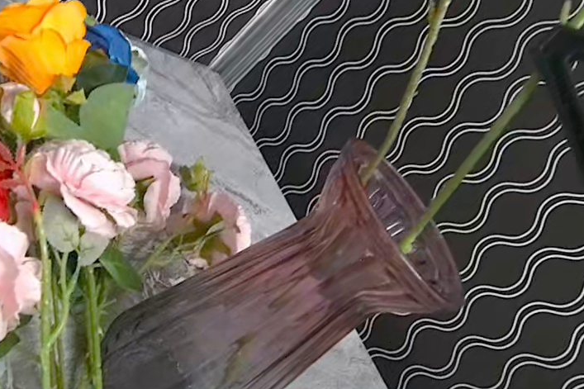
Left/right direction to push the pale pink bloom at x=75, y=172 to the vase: right.
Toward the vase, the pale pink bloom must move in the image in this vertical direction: down.
